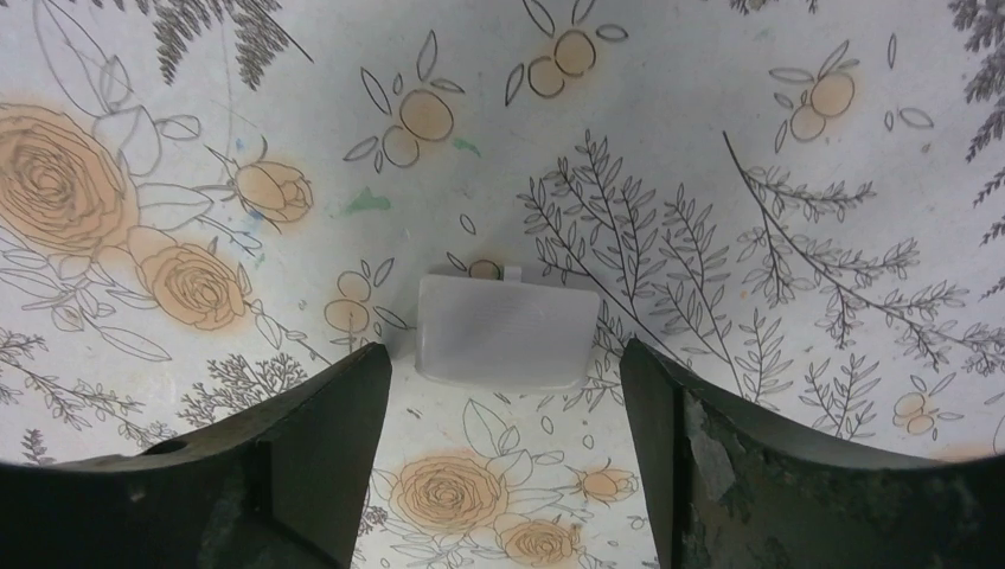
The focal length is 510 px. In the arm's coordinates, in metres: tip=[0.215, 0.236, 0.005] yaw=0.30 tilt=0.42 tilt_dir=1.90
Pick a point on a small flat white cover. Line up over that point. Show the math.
Small flat white cover: at (507, 330)
Spot straight below the gripper: (504, 353)
Offset right in the image ≈ 0.001 m
Offset up in the image ≈ 0.009 m
Image right, in the arm's axes = (cos(yaw), sin(yaw)) = (cos(0.30), sin(0.30)) = (0.955, 0.296)
Image up, in the arm's axes = (-sin(yaw), cos(yaw)) = (-0.296, 0.955)
Move = offset right × image right + offset up × image up = 0.001 × (0.955, 0.296) + 0.009 × (-0.296, 0.955) = (-0.002, 0.009) m
Goal = tip + move = (0.215, 0.236) + (-0.002, 0.009) = (0.213, 0.245) m
Length of the move = √((-0.002)² + 0.009²) = 0.009 m
Lined up before the move (within 0.02 m)? 0.009 < 0.02, so yes
